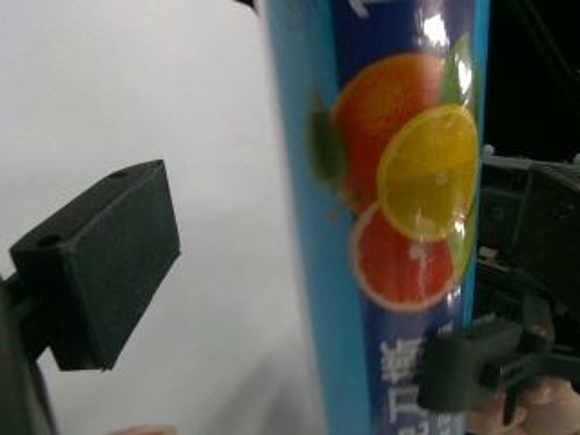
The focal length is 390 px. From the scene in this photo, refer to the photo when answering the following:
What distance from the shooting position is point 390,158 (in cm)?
8.7

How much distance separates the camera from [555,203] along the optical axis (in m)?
0.080

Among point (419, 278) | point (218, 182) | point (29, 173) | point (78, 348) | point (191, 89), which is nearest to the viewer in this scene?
point (78, 348)

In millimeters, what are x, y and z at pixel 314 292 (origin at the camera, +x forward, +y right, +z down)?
(110, 7, 21)

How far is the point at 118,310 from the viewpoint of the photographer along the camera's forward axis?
0.257 feet

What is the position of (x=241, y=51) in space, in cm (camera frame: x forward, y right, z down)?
(46.0, -5.4, -19.2)

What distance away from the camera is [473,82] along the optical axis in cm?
8.6

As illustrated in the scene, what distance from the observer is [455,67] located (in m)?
0.082

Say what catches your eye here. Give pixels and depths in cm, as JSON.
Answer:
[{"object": "canister", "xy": [383, 218], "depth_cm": 9.2}]

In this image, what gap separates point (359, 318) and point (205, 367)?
156 mm

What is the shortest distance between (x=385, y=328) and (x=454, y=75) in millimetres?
63

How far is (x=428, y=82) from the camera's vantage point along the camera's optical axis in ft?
0.267

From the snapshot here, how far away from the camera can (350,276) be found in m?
0.099

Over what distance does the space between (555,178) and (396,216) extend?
0.035m

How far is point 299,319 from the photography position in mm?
309

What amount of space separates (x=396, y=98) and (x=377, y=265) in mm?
39

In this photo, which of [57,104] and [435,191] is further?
[57,104]

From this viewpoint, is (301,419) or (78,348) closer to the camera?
(78,348)
